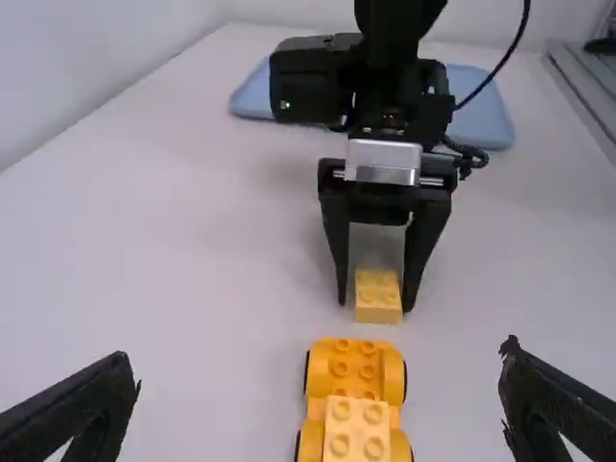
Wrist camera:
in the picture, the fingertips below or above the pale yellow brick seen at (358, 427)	above
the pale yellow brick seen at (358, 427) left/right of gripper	right
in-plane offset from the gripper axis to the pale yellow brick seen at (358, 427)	2 cm right, 9 cm down
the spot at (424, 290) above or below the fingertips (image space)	above
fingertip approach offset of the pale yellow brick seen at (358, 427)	5 cm
